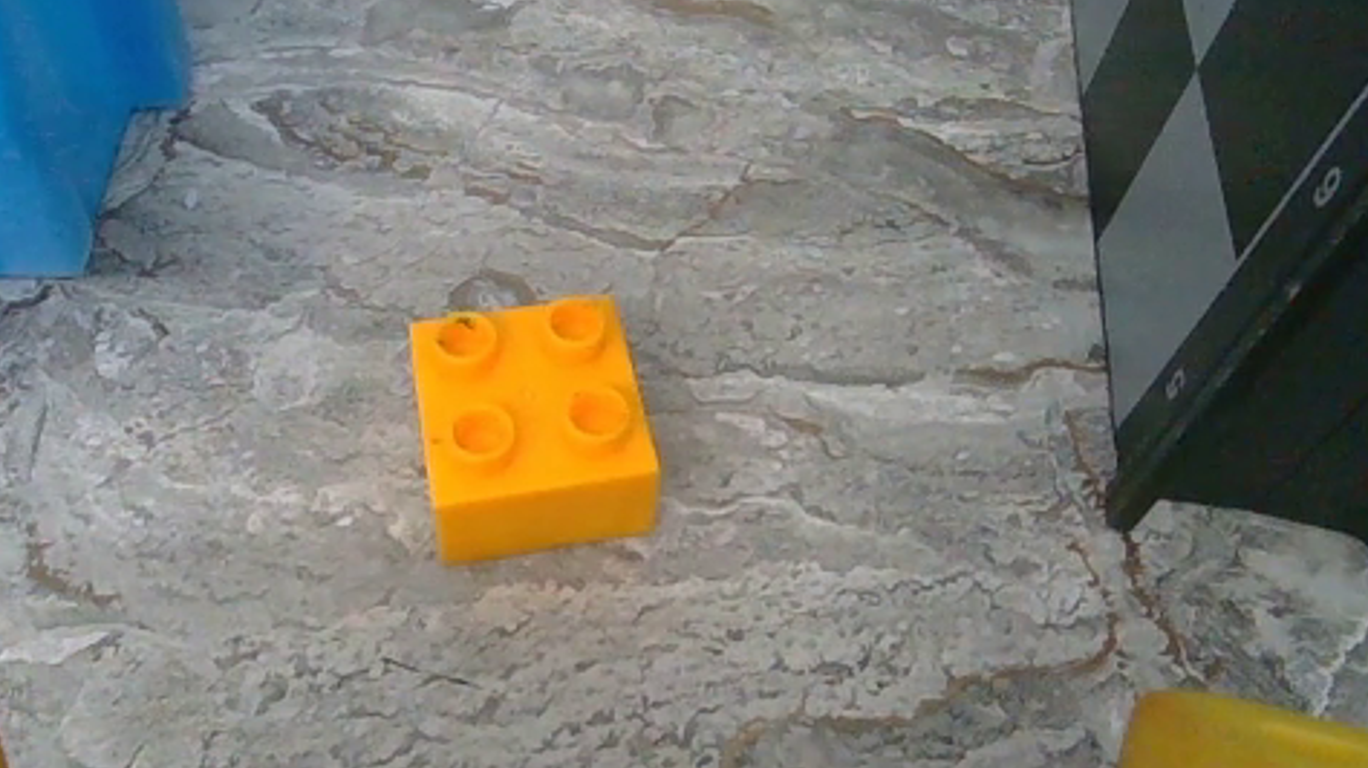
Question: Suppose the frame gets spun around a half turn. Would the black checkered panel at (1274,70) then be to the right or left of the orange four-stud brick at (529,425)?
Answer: left

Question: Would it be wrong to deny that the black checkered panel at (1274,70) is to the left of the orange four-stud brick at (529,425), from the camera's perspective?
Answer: no

